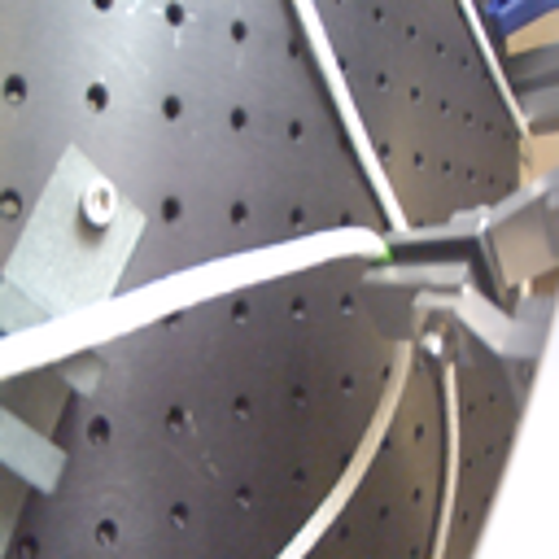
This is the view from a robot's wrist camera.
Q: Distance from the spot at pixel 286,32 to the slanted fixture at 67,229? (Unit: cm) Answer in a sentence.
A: The estimated distance from the spot at pixel 286,32 to the slanted fixture at 67,229 is 9.6 cm.
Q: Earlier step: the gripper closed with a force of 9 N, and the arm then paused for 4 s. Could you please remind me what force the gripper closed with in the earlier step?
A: The gripper closed with a force of 9 N.
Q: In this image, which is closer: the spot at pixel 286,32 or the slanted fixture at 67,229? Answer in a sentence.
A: Looking at the spot at pixel 286,32 and the slanted fixture at 67,229, what sits nearer the lens is the slanted fixture at 67,229.
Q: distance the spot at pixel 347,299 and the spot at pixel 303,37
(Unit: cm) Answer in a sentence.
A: The estimated distance from the spot at pixel 303,37 to the spot at pixel 347,299 is 8.0 cm.
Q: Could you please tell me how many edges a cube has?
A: Twelve edges
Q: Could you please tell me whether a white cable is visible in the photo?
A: Yes, a thick white cable runs across the photo.
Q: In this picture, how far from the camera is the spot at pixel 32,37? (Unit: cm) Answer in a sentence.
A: The spot at pixel 32,37 appears at a camera distance of 10.8 cm.
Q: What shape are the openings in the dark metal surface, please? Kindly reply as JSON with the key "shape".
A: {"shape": "round"}
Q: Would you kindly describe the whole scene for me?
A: A dark metal surface with a grid of holes fills most of the view, with a pale metal bracket fastened to it on the left. A thick white cable stretches from the left edge to a dark gripping part on the right, and thinner pale cables or rods run above and below it. A bright white object is partly visible in the lower right corner.
